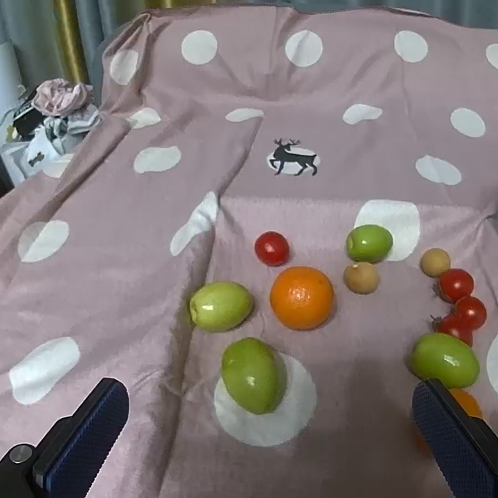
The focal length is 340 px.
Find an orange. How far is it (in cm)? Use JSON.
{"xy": [301, 298], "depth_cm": 23.2}
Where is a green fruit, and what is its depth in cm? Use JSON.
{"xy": [251, 366], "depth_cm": 20.2}
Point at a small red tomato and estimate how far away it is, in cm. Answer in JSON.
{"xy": [455, 283], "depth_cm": 25.3}
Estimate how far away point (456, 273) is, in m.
0.26
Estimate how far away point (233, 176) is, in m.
0.37
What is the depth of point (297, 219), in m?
0.32
